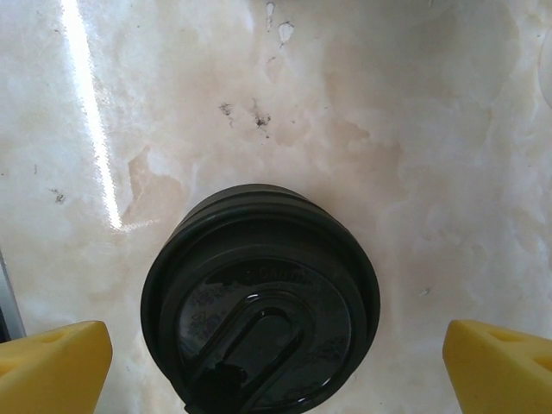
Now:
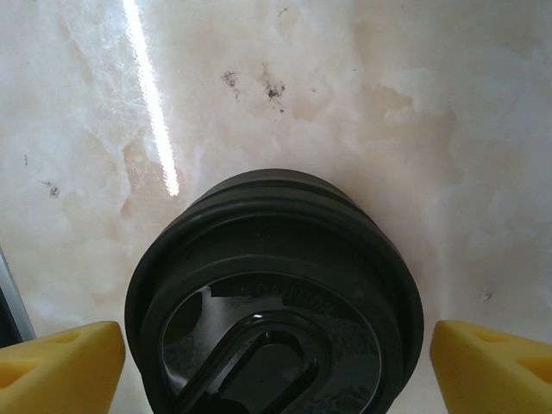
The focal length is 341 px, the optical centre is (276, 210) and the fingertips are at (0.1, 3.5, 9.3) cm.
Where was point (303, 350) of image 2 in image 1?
[291, 321]
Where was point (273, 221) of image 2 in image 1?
[270, 222]
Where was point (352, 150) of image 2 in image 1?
[322, 170]
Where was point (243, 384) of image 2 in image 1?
[244, 351]
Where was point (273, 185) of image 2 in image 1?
[268, 194]
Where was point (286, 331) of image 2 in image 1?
[278, 306]
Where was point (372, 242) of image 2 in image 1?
[344, 239]
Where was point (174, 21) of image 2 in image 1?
[181, 59]
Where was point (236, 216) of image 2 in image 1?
[240, 217]
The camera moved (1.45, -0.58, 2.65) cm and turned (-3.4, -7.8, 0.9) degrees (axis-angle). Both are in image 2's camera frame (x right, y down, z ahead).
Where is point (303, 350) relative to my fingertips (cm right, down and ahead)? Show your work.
In image 1: (291, 321)
Lens distortion: small
Corrected for the turn = (291, 321) rotated by (3.4, 7.8, -0.9) degrees = (339, 300)
Disparity in y = 300 - 350 = -50 px
Pixels from centre = 300 - 210 = 90 px
Depth = (focal length * move down - pixels from centre * move ahead) / disparity = (341 * (-0.58) - 90 * 2.65) / (-50) = (-197.78 - 238.5) / (-50) = -436.28 / (-50) = 8.7 cm
Right of the camera = (x - centre x) * depth / focal length = (303 - 276) * 8.7 / 341 = 0.7 cm
Down from the camera = (y - centre y) * depth / focal length = (350 - 210) * 8.7 / 341 = 3.6 cm
From the fingertips = (right, down, depth) - fingertips = (0.7, 3.6, 8.7) - (0.1, 3.5, 9.3) = (0.6, 0.1, -0.6) cm
Between the fingers? yes
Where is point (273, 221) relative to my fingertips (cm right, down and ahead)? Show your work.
In image 1: (270, 222)
Lens distortion: small
Corrected for the turn = (270, 222) rotated by (3.4, 7.8, -0.9) degrees = (317, 201)
Disparity in x = 317 - 273 = 44 px
Pixels from centre = 317 - 276 = 41 px
Depth = (focal length * move right - pixels from centre * move ahead) / disparity = (341 * 1.45 - 41 * 2.65) / 44 = (494.45 - 108.65) / 44 = 385.8 / 44 = 8.8 cm
Right of the camera = (x - centre x) * depth / focal length = (273 - 276) * 8.8 / 341 = -0.1 cm
Down from the camera = (y - centre y) * depth / focal length = (221 - 210) * 8.8 / 341 = 0.3 cm
From the fingertips = (right, down, depth) - fingertips = (-0.1, 0.3, 8.8) - (0.1, 3.5, 9.3) = (-0.2, -3.2, -0.5) cm
Between the fingers? no
